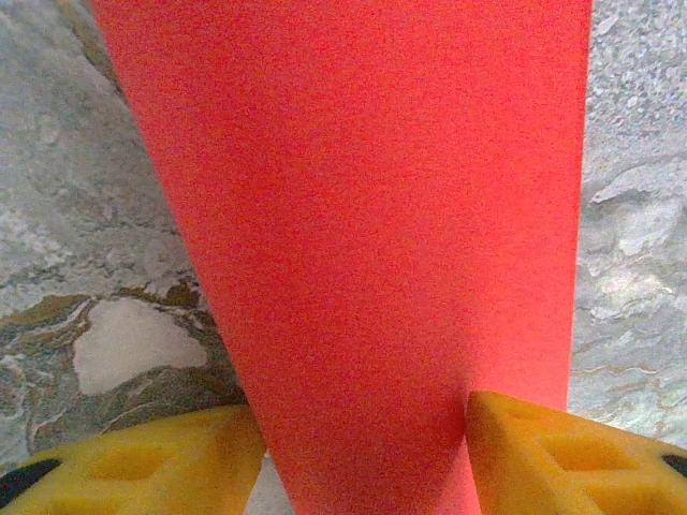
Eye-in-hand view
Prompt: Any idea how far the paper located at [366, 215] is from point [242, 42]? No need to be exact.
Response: approximately 3cm

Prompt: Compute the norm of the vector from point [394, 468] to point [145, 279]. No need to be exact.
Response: approximately 7cm

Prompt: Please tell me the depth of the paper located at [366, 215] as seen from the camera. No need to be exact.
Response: approximately 8cm

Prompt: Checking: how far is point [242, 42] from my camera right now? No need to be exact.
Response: approximately 6cm

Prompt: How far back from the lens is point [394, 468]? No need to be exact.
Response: approximately 10cm

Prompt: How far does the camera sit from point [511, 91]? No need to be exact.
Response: approximately 8cm

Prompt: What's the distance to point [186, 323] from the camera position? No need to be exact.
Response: approximately 8cm

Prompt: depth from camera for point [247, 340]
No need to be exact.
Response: approximately 8cm

